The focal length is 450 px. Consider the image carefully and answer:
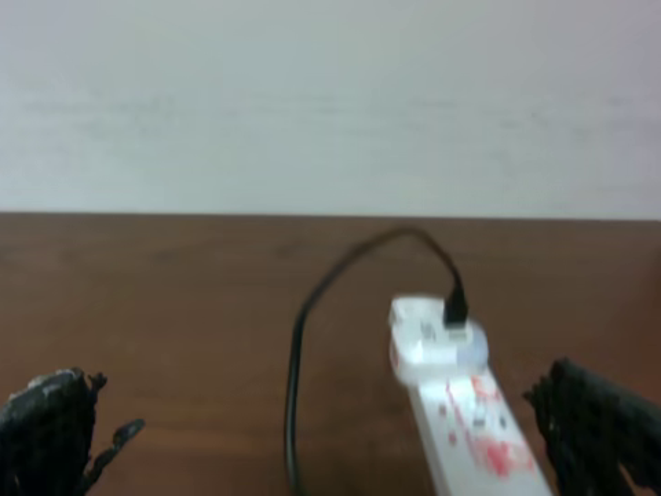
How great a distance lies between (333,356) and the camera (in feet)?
1.284

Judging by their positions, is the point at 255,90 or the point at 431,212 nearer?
the point at 255,90

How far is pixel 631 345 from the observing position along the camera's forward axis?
42.1cm

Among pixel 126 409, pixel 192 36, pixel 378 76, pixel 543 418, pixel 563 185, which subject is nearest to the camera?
pixel 543 418

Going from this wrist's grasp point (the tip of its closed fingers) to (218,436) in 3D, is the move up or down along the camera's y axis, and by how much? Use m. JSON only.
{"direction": "down", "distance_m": 0.102}

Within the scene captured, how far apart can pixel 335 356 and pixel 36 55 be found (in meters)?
0.460

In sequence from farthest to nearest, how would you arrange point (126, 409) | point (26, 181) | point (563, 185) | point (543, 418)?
point (563, 185) > point (26, 181) > point (126, 409) > point (543, 418)

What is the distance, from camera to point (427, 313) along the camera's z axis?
0.397 metres

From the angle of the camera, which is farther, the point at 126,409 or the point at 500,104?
the point at 500,104

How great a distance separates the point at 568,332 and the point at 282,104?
0.387 m

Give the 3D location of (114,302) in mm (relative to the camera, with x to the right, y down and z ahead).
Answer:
(-217, 55, 438)

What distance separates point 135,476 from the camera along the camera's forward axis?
292mm

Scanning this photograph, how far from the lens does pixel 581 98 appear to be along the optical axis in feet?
1.788

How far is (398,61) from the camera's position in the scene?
509mm

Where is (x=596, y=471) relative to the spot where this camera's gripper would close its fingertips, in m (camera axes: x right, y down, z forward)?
(0.053, 0.006, -0.012)

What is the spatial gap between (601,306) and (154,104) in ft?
1.751

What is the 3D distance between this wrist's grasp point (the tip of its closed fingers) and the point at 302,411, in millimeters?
263

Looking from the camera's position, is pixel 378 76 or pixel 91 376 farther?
pixel 378 76

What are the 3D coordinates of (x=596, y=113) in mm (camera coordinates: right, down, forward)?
(324, -164, 557)

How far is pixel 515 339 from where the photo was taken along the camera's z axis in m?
0.421

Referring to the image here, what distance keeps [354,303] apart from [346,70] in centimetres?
26.5

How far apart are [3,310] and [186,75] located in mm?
314

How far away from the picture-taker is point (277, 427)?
329 mm

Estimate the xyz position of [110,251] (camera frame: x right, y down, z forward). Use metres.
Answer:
(-0.260, 0.004, 0.514)

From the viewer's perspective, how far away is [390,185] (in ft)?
1.935

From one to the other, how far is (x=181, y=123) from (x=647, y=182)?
61.0cm

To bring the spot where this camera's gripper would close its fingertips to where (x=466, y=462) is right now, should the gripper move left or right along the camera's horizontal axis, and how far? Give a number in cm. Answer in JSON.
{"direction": "right", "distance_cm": 9.1}
